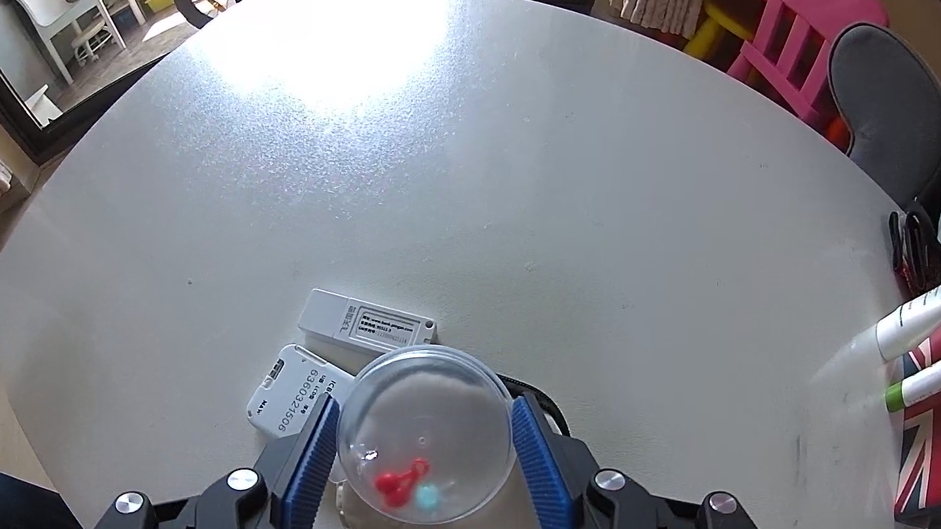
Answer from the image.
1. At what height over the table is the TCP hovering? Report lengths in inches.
approximately 1.0 inches
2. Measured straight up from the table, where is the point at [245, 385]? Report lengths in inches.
approximately 0.0 inches
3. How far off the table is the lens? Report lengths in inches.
approximately 6.2 inches
